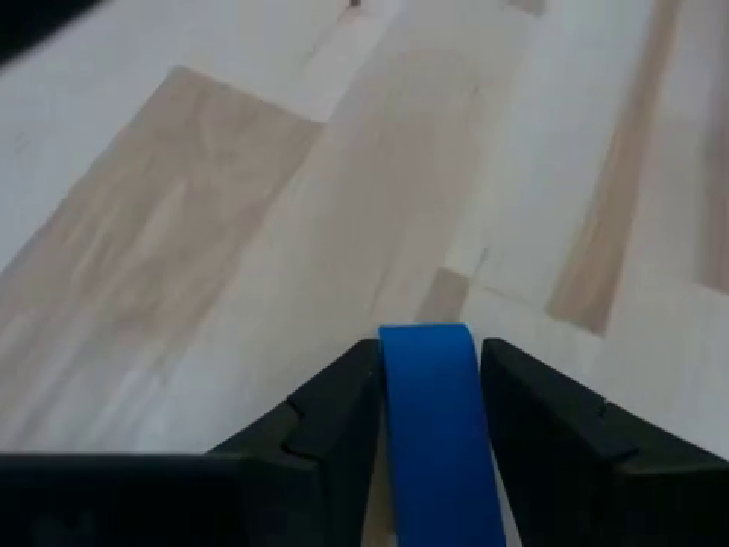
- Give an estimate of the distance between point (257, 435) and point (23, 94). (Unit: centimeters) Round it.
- The distance is about 12 cm.
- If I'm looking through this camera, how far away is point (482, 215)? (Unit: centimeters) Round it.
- Looks like 12 cm.
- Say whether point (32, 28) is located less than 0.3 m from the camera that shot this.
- yes
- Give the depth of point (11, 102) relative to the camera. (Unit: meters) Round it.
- Maybe 0.13 m.
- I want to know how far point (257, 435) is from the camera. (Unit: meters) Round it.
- Point (257, 435) sits about 0.06 m away.
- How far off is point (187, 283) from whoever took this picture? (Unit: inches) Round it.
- I'd estimate 4 in.
